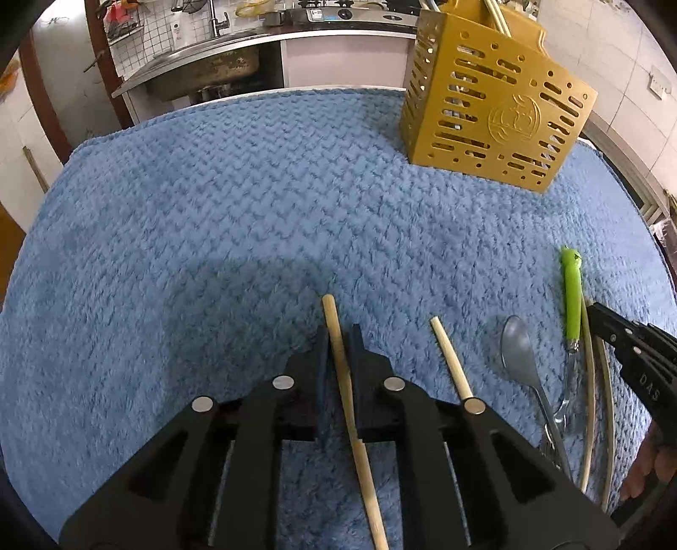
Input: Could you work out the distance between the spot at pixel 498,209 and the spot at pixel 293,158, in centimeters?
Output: 17.0 cm
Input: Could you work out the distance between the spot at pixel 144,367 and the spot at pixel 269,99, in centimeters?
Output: 30.3 cm
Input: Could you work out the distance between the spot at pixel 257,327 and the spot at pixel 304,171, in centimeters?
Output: 12.1 cm
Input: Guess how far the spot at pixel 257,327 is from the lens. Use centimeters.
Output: 12.7 cm
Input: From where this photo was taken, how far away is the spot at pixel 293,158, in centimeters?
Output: 19.5 cm
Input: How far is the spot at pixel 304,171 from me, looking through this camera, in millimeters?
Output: 187 mm
